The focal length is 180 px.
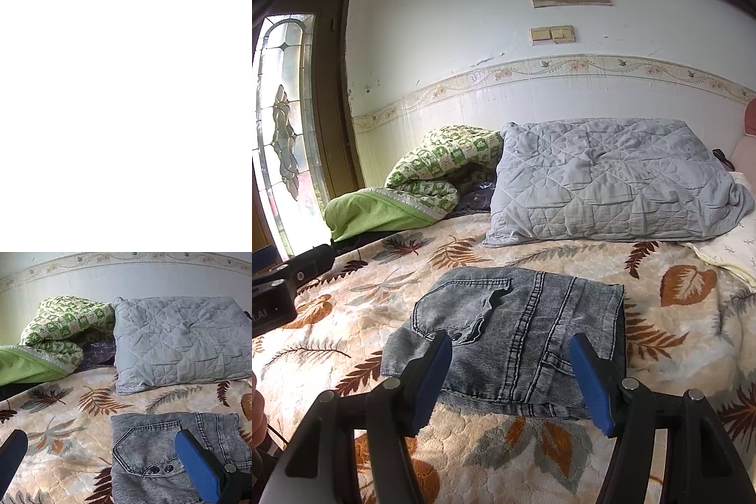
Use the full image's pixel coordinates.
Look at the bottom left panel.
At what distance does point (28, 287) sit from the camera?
2.703 ft

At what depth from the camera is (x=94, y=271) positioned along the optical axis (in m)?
0.816

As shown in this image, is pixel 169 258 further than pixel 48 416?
Yes

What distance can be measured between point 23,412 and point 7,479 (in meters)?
0.450

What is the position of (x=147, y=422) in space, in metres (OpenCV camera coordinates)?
(0.044, 0.088, 0.337)

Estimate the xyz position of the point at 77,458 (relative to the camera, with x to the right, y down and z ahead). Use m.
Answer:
(-0.086, 0.152, 0.294)

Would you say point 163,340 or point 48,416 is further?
point 163,340

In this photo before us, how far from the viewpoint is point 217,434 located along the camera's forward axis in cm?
29.4

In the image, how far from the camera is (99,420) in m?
0.418

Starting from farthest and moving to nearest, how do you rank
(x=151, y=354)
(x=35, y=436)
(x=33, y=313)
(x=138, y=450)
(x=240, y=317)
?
(x=33, y=313)
(x=240, y=317)
(x=151, y=354)
(x=35, y=436)
(x=138, y=450)

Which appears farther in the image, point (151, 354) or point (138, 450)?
point (151, 354)

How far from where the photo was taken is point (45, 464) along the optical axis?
266 millimetres

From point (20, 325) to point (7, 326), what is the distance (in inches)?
4.17

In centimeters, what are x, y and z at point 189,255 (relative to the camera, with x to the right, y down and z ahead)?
(39.5, -69.1, 77.6)

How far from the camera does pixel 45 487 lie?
0.228 m

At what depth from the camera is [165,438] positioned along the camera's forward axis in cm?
30.5

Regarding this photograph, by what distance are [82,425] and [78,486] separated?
0.170 m

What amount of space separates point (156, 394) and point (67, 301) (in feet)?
1.897

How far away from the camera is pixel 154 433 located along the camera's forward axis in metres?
0.321

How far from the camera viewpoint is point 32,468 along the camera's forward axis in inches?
10.30

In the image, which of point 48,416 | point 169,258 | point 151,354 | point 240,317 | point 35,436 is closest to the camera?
point 35,436

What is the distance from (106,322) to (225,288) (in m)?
0.794

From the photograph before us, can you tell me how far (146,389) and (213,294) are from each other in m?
0.769
